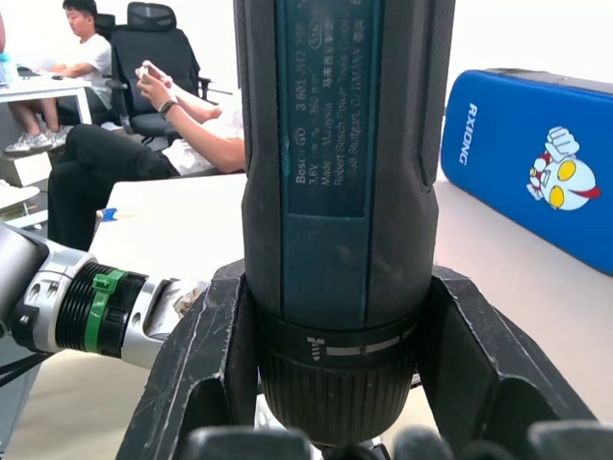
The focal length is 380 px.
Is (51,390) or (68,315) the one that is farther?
(51,390)

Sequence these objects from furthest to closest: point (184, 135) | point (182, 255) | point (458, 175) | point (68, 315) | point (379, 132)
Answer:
point (184, 135), point (458, 175), point (182, 255), point (68, 315), point (379, 132)

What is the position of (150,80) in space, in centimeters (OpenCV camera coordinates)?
(-48.5, -46.6, 115.9)

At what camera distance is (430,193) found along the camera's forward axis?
0.065 meters

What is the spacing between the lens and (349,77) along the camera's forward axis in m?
0.056

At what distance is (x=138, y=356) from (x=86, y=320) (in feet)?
0.120

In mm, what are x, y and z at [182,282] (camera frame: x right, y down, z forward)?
(-80, 34, 243)

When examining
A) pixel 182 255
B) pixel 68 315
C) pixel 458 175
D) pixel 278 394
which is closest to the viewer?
pixel 278 394

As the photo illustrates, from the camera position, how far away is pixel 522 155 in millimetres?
519

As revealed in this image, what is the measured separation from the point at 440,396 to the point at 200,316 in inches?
1.90

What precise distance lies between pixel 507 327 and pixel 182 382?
0.053m

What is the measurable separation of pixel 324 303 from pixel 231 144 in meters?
1.144

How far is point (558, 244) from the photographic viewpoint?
47.7 centimetres

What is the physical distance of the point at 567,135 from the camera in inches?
17.99

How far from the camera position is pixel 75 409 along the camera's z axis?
0.263 metres

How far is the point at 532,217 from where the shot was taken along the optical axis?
0.511 m

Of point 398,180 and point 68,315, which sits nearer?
point 398,180

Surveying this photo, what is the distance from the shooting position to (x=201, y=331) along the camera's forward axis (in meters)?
0.063

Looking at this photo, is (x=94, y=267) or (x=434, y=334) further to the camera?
(x=94, y=267)

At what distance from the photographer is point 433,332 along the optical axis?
7.5 cm

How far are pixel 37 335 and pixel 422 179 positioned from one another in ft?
0.794

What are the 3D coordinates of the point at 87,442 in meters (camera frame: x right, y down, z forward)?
(-0.143, 0.139, 0.243)
